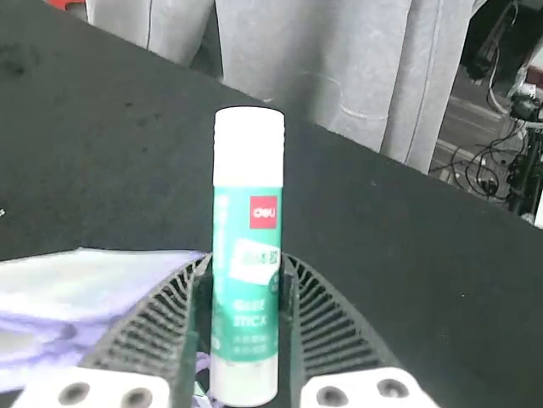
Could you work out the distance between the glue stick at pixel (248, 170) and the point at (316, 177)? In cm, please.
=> Roughly 29.4 centimeters
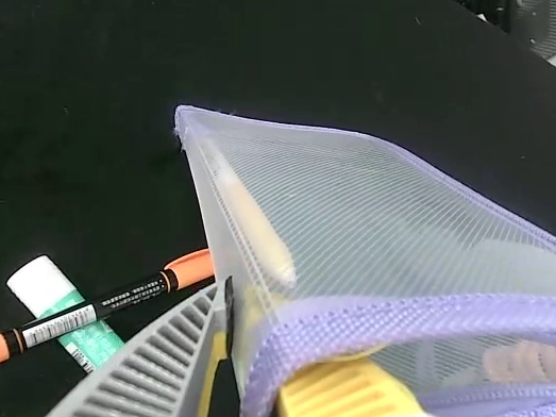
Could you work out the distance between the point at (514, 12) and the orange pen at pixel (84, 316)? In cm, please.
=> Roughly 173.5 centimeters
